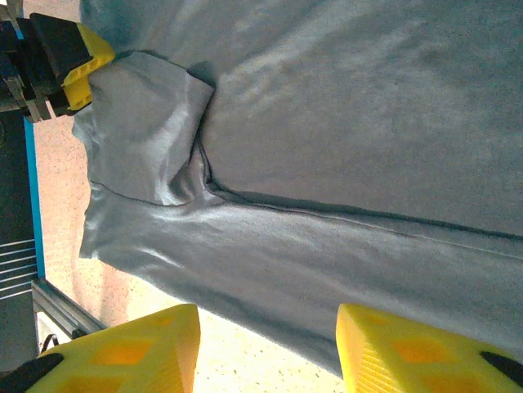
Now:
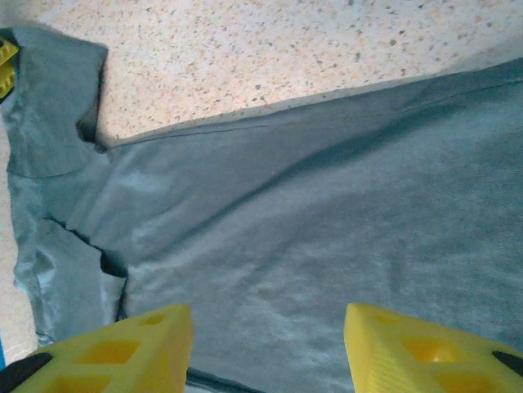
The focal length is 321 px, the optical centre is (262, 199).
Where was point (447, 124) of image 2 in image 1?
out of view
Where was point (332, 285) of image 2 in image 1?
[433, 126]
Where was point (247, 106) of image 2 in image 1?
out of view
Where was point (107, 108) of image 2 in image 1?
out of view
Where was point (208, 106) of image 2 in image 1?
out of view
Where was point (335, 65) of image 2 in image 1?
out of view
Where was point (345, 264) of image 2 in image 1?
[458, 98]
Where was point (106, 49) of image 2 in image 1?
out of view
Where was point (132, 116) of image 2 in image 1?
out of view
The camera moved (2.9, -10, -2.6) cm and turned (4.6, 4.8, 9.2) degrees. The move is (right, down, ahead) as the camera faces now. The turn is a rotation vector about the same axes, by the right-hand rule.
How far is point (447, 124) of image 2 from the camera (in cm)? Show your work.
Match in image 1: out of view, so can't triangulate
Depth: about 17.1 cm
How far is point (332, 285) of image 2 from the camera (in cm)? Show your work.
Match in image 1: (433, 126)
Lens distortion: small
With the camera's turn undone = (433, 126) rotated by (-4.6, -4.8, -9.2) degrees = (386, 132)
Shift in y = 132 - 285 = -153 px
Pixels from centre = 132 - 199 = -67 px
Depth = (focal length * move down - pixels from centre * move ahead) / shift = (321 * (-10) - (-67) * (-2.6)) / (-153) = (-3210 - 174.2) / (-153) = -3384.2 / (-153) = 22.1 cm
